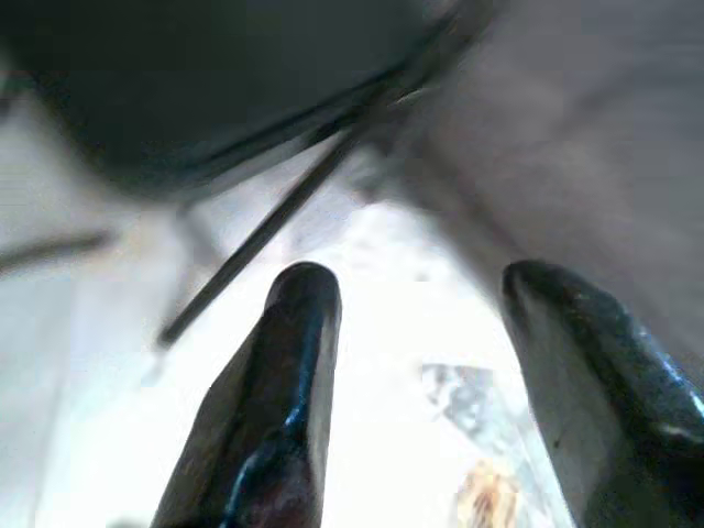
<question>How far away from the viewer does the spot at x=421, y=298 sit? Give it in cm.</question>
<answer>79.8</answer>
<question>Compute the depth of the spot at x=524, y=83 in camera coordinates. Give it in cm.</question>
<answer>79.1</answer>
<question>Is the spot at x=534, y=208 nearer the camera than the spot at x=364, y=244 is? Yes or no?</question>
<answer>no</answer>
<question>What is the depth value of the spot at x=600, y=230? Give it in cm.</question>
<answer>84.8</answer>
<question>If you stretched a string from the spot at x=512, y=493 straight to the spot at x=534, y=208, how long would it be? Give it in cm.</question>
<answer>54.3</answer>
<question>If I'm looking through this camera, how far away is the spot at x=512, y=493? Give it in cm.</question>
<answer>77.4</answer>
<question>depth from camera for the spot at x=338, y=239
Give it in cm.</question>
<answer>77.1</answer>
